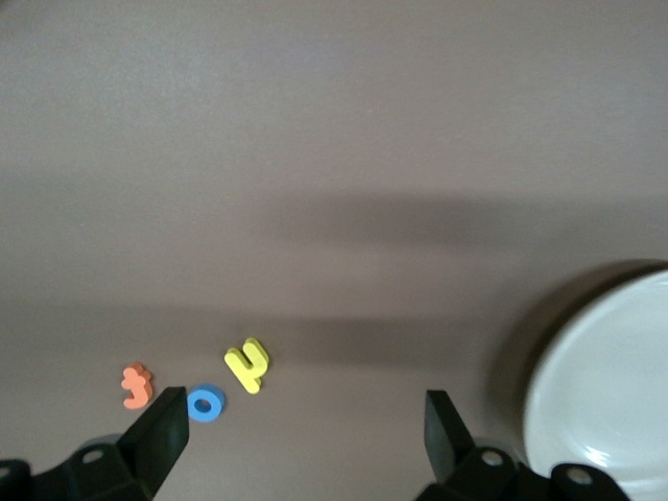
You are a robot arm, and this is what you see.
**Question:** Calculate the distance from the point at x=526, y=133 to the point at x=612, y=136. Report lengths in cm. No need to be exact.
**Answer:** Roughly 5 cm.

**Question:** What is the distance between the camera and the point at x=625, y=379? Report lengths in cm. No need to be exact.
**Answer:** Roughly 27 cm.

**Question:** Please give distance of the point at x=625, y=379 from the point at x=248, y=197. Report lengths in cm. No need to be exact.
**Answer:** Roughly 28 cm.

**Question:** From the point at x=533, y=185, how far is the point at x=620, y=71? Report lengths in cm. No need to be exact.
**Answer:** Roughly 8 cm.

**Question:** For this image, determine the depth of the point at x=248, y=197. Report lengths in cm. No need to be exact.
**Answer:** Roughly 24 cm.

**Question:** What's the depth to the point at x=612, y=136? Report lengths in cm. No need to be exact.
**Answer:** Roughly 24 cm.

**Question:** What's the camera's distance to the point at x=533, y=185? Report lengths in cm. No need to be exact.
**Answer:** Roughly 24 cm.

